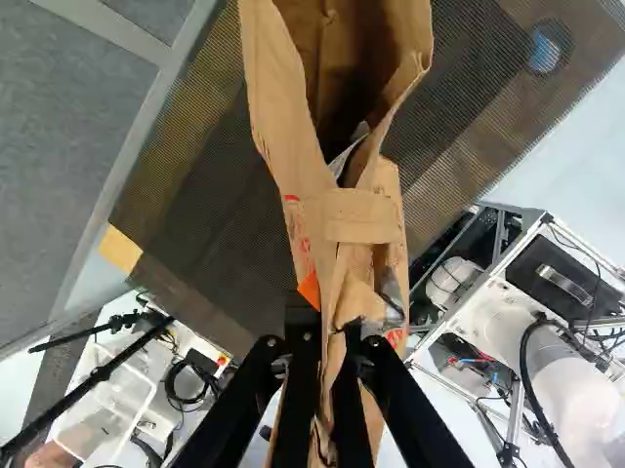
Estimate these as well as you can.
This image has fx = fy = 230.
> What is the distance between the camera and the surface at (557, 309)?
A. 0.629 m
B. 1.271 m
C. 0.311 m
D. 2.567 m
A
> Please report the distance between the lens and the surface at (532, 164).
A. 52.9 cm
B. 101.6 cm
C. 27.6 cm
B
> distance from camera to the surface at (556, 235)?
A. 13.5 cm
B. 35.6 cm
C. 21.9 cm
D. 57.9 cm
D
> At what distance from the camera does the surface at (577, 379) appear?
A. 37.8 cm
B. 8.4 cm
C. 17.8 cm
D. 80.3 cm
A
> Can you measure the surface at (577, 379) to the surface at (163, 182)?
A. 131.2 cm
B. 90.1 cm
B
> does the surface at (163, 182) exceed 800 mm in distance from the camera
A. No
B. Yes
A
